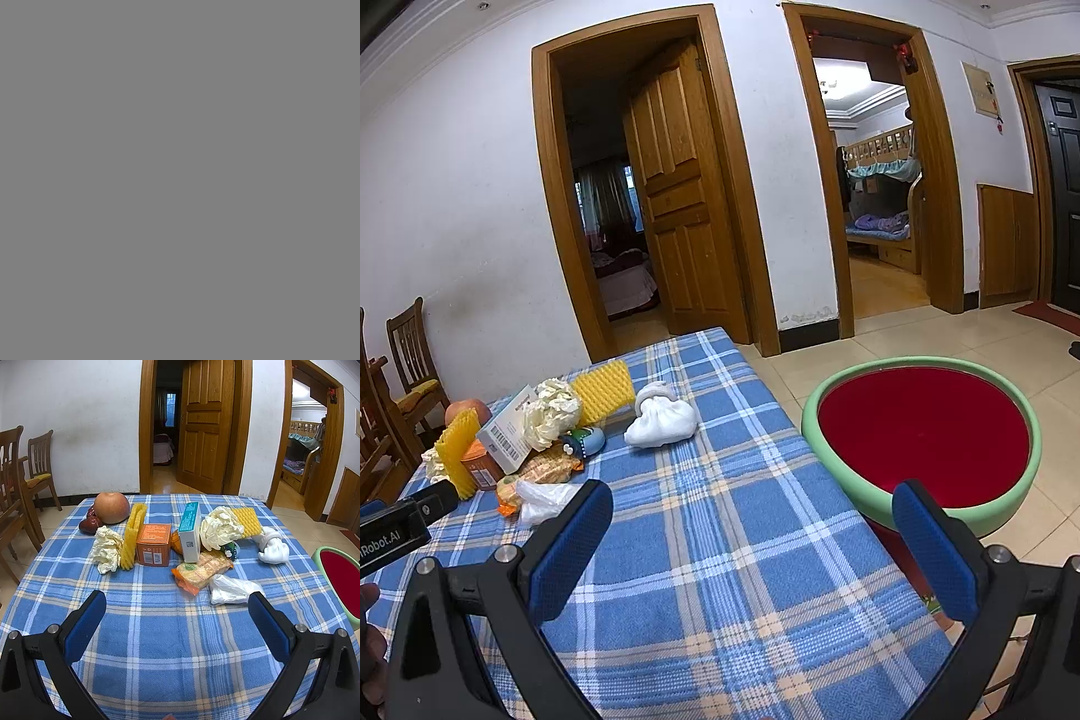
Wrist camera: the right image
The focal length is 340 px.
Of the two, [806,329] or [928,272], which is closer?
[806,329]

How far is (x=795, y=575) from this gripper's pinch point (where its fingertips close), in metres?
0.08

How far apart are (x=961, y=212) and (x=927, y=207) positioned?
260mm

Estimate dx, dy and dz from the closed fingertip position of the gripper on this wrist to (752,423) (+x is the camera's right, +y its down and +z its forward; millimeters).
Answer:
(16, 11, 176)

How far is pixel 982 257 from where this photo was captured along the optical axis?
172.5 cm

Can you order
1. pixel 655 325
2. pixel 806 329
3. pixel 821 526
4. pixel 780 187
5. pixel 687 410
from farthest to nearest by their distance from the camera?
1. pixel 655 325
2. pixel 806 329
3. pixel 780 187
4. pixel 687 410
5. pixel 821 526

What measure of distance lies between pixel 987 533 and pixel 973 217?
7.560 feet

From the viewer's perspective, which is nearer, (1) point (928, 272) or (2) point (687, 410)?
(2) point (687, 410)

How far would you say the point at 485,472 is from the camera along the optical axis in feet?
0.90

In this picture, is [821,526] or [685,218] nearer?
[821,526]

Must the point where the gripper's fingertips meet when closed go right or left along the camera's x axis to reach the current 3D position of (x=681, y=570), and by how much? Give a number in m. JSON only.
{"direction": "left", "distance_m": 0.038}

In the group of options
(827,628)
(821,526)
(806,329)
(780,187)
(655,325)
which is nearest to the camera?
(827,628)

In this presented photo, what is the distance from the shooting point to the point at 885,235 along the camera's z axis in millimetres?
3465

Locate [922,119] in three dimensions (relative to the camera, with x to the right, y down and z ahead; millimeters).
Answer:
(1235, -1594, 1482)

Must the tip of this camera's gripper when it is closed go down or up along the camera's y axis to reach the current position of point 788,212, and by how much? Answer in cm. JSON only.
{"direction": "up", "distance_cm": 78.1}

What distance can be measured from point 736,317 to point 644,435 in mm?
1759

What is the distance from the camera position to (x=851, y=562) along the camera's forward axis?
15.5cm

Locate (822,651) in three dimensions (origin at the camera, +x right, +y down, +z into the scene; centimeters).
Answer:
(4.5, 13.6, 11.1)

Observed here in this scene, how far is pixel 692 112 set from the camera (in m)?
1.55

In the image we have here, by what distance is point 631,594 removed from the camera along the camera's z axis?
0.536 ft

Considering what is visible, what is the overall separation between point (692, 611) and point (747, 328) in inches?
73.78

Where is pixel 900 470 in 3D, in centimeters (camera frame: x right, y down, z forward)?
(26.2, 15.9, 42.6)

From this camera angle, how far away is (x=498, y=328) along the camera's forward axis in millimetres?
1551

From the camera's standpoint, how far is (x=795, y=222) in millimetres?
1572

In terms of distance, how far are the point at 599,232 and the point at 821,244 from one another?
377.9 cm

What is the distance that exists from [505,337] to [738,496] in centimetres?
180.5

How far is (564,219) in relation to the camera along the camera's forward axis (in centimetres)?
142.0
